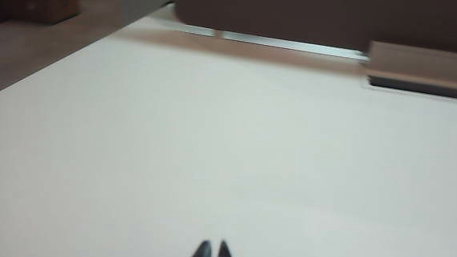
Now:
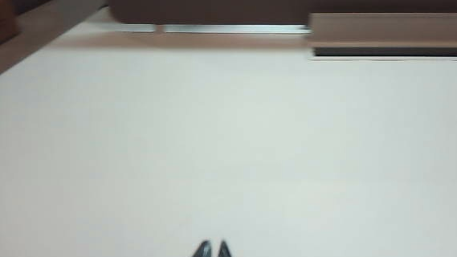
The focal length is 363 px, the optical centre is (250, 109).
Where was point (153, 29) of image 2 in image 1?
[213, 34]
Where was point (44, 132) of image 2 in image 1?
[103, 121]
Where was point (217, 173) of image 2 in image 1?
[265, 193]
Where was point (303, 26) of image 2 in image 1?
[361, 52]
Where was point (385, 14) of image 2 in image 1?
[451, 54]
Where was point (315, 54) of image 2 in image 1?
[369, 82]
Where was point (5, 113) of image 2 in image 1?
[69, 96]
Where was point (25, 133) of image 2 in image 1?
[86, 119]
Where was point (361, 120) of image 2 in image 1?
[416, 163]
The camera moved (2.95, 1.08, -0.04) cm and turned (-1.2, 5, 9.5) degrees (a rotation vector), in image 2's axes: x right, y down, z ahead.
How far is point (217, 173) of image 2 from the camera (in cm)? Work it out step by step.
In image 1: (265, 193)
Lens distortion: small
Corrected for the turn = (265, 193) rotated by (1.2, -5, -9.5) degrees = (246, 184)
Disparity in x = 246 - 217 = 29 px
Pixels from centre = 246 - 250 = -4 px
Depth = (focal length * move right - pixels from centre * move ahead) / disparity = (363 * 2.95 - (-4) * (-0.04)) / 29 = (1070.85 - 0.16) / 29 = 1070.69 / 29 = 36.9 cm
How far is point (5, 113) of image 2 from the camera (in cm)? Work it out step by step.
In image 1: (69, 96)
Lens distortion: small
Corrected for the turn = (69, 96) rotated by (1.2, -5, -9.5) degrees = (27, 122)
Disparity in x = 27 - 5 = 22 px
Pixels from centre = 27 - 250 = -223 px
Depth = (focal length * move right - pixels from centre * move ahead) / disparity = (363 * 2.95 - (-223) * (-0.04)) / 22 = (1070.85 - 8.92) / 22 = 1061.93 / 22 = 48.3 cm
